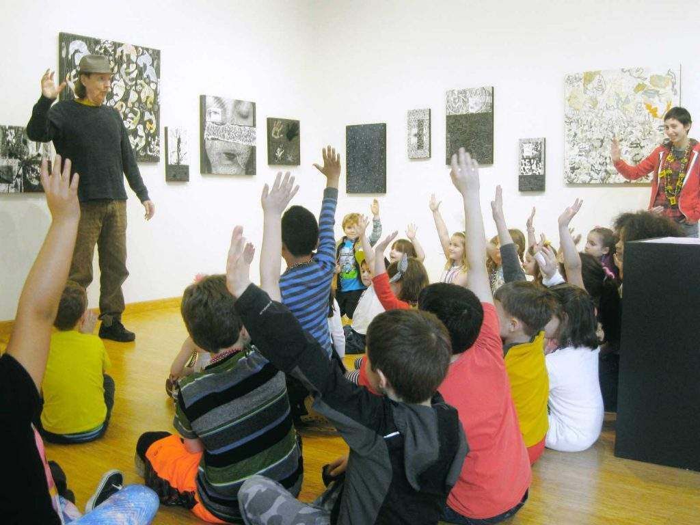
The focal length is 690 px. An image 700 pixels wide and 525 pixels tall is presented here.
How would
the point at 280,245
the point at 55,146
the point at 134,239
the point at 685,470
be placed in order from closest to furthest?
the point at 280,245 < the point at 685,470 < the point at 55,146 < the point at 134,239

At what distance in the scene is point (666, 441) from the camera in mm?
2977

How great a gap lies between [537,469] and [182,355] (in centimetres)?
177

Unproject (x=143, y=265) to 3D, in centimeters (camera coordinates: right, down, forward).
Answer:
(-204, 3, 682)

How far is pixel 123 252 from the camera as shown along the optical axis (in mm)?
5680

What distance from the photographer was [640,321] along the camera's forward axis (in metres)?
2.98

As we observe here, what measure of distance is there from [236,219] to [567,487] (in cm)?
569

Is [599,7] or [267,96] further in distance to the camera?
[267,96]

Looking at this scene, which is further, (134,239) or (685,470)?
(134,239)

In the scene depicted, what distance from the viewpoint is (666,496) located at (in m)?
2.70

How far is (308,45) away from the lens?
8.70 meters

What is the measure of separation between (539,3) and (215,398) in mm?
6294

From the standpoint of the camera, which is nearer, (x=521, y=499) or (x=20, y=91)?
(x=521, y=499)

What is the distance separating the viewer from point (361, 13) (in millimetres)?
8461

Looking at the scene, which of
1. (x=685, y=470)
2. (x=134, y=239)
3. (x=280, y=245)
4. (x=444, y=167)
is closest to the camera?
(x=280, y=245)

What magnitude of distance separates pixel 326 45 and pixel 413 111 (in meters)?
1.56

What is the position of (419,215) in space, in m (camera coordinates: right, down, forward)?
(0.83, -0.56, 8.19)

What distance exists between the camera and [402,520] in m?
1.87

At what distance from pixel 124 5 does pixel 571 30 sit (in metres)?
4.40

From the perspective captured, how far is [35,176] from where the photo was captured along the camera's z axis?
18.8 feet

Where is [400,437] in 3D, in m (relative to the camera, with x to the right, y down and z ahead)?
(0.13, 0.46, 1.81)

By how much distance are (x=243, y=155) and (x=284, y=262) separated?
6.18ft

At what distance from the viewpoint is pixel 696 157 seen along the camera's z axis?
5926 mm
